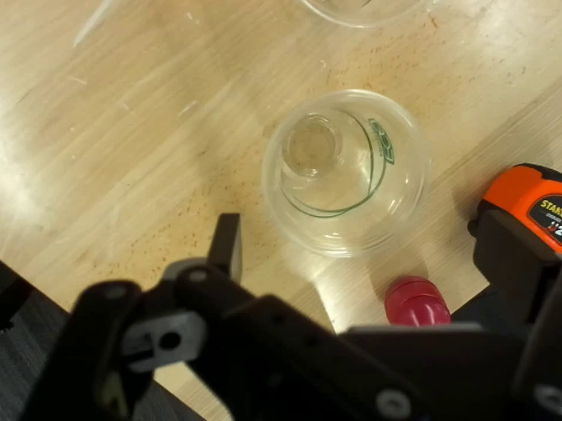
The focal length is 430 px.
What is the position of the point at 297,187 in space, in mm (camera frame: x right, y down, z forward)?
(14, -19, 349)

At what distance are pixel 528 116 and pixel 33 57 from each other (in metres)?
0.38

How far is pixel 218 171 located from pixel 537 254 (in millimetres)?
255

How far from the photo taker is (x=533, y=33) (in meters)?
0.33

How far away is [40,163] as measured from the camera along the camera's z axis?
0.33m

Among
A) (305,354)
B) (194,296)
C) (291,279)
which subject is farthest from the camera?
(291,279)

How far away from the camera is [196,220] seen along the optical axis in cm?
34.9

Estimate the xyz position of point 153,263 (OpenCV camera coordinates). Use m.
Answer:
(-0.105, 0.044, 0.355)

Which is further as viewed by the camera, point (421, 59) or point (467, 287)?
point (467, 287)

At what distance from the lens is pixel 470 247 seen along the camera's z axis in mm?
374

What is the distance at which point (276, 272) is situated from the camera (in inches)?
14.40

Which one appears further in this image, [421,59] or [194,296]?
[421,59]

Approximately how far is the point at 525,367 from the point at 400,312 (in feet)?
0.92

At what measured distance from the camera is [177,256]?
0.35 meters

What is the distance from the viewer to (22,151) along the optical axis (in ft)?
1.06

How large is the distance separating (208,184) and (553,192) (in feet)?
0.87

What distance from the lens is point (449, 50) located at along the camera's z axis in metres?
0.33

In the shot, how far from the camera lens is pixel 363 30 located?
0.32m

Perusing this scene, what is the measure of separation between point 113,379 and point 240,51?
279mm

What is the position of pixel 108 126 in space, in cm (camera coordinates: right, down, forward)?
(-12.9, -6.3, 32.5)

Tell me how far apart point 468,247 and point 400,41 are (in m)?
0.18

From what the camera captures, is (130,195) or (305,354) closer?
(305,354)

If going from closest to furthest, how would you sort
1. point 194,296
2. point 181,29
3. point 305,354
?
point 305,354 < point 194,296 < point 181,29
